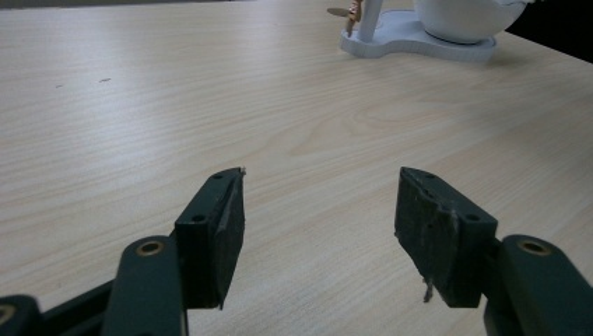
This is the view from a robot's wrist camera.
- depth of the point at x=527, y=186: 220 millimeters.
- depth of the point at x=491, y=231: 68 millimeters.
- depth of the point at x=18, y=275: 129 millimeters.
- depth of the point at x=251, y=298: 135 millimeters.
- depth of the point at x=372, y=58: 361 millimeters.
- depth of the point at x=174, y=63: 290 millimeters.
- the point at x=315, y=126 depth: 241 millimeters.
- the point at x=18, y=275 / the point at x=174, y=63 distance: 217 millimeters.
